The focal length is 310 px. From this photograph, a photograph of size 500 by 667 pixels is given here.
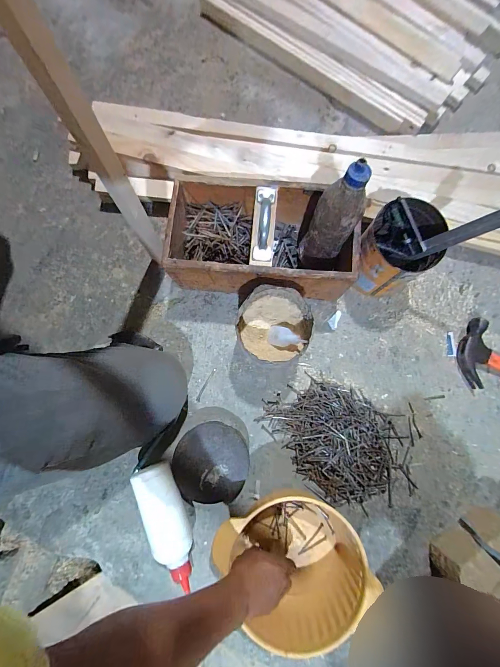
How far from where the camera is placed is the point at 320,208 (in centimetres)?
48.6

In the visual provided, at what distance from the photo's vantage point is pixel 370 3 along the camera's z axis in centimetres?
74.7

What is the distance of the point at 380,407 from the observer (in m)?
0.608

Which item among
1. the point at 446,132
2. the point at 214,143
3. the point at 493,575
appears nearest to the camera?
the point at 493,575

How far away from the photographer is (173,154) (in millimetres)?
621

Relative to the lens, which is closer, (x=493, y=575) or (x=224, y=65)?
(x=493, y=575)

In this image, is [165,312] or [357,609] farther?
[165,312]

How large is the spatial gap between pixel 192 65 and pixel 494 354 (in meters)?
0.944

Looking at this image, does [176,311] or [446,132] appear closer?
[176,311]

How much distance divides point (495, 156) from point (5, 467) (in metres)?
1.025

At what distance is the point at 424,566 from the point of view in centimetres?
56.7

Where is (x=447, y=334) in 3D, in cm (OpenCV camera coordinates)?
(40.5, 0.2, 63.8)

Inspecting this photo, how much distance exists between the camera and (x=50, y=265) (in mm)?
666

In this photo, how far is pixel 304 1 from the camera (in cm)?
74.2

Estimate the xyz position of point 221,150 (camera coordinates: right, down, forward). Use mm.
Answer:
(-58, -372, 632)

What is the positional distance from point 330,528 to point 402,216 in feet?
1.873

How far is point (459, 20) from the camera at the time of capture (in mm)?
763

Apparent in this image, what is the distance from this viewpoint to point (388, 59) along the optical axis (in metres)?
0.715

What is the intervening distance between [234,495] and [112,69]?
1012mm

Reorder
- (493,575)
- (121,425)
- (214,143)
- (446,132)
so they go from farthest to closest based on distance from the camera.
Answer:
(446,132) > (214,143) > (493,575) > (121,425)

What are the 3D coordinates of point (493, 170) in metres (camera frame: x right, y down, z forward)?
(0.523, -0.351, 0.667)

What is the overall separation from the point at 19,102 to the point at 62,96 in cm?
72.7

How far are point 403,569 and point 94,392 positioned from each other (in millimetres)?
616
